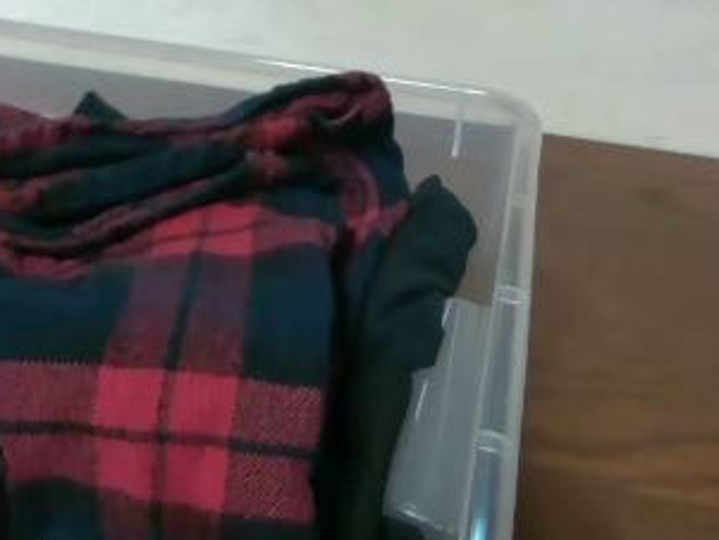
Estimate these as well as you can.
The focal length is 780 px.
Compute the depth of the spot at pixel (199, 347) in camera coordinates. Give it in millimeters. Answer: 169 millimeters
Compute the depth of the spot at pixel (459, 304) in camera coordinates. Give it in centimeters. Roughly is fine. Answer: 24 centimeters
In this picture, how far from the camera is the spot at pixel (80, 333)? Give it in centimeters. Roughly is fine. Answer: 17 centimeters
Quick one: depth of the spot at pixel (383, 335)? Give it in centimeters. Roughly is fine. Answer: 22 centimeters
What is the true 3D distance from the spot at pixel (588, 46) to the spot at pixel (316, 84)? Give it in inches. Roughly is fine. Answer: 15 inches
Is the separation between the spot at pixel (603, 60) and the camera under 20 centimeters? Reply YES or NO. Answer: NO
